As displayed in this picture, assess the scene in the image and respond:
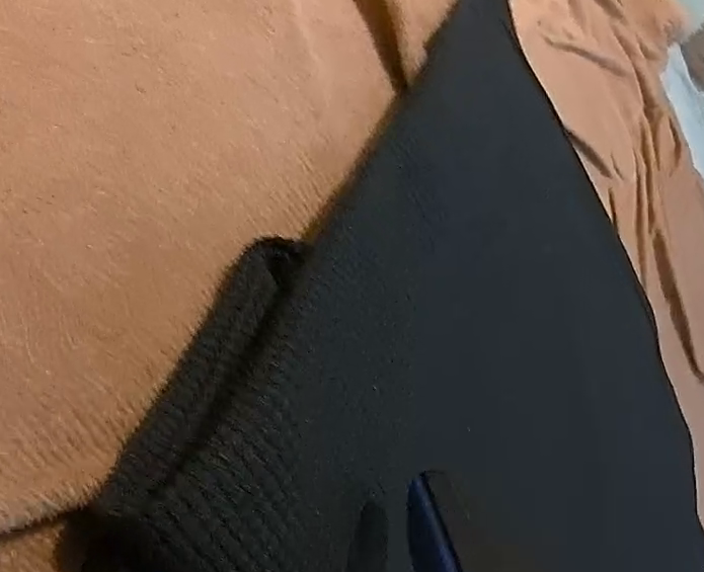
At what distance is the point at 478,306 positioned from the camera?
0.20m

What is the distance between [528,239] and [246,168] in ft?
0.45

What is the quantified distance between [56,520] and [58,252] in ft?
0.15

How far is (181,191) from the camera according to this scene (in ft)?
0.42

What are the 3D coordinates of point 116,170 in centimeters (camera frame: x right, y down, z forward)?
(-4.6, -2.3, 11.6)

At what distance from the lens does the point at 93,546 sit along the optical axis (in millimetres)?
91

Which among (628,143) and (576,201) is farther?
(628,143)

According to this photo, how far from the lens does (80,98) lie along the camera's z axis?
112 mm

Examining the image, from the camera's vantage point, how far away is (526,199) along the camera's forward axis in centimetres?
25.2

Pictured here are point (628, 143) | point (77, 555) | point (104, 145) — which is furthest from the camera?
point (628, 143)

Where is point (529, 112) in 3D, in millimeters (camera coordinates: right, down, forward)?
(86, -84, 285)

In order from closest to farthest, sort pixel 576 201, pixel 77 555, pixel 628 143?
pixel 77 555
pixel 576 201
pixel 628 143

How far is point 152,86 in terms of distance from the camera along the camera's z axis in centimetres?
12.8

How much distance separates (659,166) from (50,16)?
57.8cm

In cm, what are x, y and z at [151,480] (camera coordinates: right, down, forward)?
(-3.3, 3.2, 9.7)

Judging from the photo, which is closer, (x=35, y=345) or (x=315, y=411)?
(x=35, y=345)

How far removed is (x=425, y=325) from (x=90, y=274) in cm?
9.6

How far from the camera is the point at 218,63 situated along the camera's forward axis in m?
0.15

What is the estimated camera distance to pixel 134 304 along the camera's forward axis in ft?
0.37

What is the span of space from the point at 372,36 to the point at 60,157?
0.14m

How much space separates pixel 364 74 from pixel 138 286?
0.398ft

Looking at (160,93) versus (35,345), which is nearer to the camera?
(35,345)

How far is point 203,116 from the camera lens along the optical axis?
13.8cm
